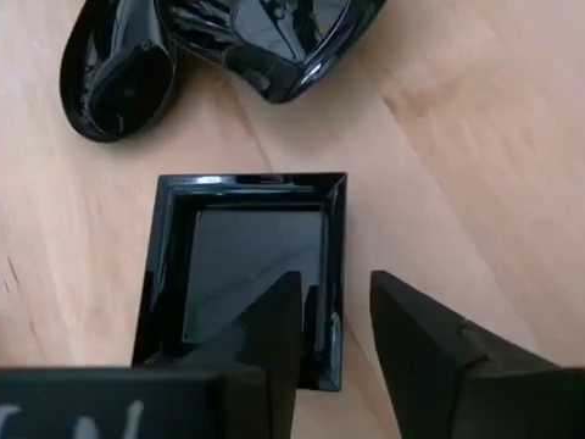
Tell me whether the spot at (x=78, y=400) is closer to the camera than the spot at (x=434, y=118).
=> Yes.
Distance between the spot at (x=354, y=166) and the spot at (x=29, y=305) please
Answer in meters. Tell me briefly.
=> ~0.131 meters
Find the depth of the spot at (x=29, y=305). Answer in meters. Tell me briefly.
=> It's 0.149 meters away.
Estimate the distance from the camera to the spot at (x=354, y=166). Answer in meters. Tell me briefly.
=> I'd say 0.137 meters.
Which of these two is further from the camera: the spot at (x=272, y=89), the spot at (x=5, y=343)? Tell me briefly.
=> The spot at (x=5, y=343).
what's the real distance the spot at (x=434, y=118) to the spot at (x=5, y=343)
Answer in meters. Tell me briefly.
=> They're about 0.176 meters apart.
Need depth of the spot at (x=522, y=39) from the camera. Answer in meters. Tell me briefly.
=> 0.137 meters from the camera.
